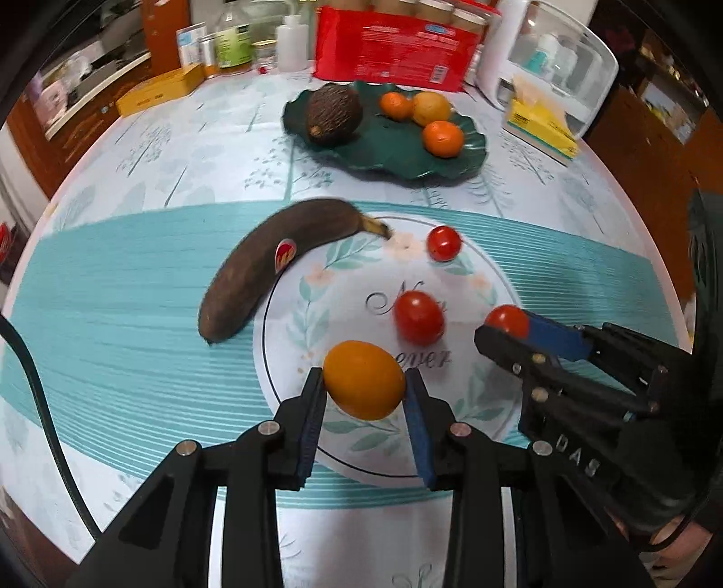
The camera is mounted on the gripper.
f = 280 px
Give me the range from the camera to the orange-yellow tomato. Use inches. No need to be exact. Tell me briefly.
Approximately 4 inches.
